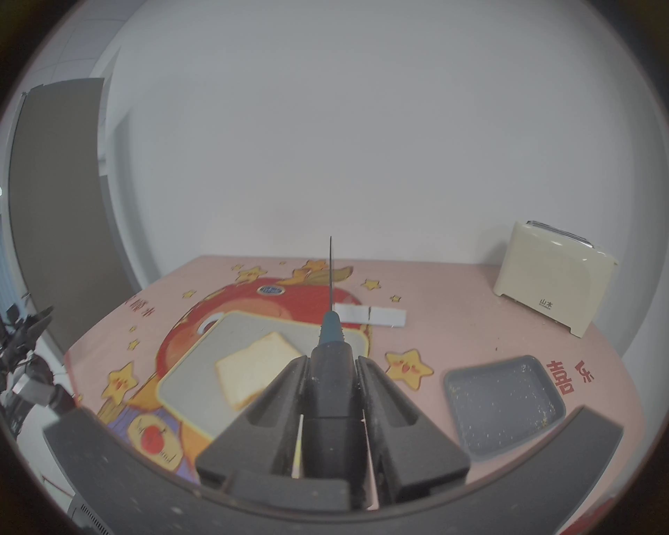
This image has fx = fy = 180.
**Question:** What depth does the camera see the white block at pixel 364,313 at?
[A] 271 mm
[B] 38 mm
[C] 73 mm
[D] 141 mm
**Answer:** A

**Question:** Could you estimate how far point 302,282 is from the camera?
[A] 1850 mm
[B] 672 mm
[C] 1115 mm
[D] 405 mm
**Answer:** D

**Question:** Point 305,167: more than 300 mm from the lens or not?
[A] Yes
[B] No
**Answer:** A

**Question:** Please tell me whether point 411,346 or point 194,258 is farther from the camera.
[A] point 411,346
[B] point 194,258
**Answer:** B

**Question:** Is point 190,170 nearer than 240 mm to the camera or not?
[A] No
[B] Yes
**Answer:** A

**Question:** dist point 305,167 to the white block at pixel 364,313?
[A] 377 mm
[B] 820 mm
[C] 173 mm
[D] 1782 mm
**Answer:** A

**Question:** Along the viewing direction, how far away is point 262,325?
[A] 142 mm
[B] 279 mm
[C] 37 mm
[D] 72 mm
**Answer:** B

**Question:** Find the distance between point 473,136 and the camera.
[A] 1456 mm
[B] 666 mm
[C] 3181 mm
[D] 305 mm
**Answer:** D

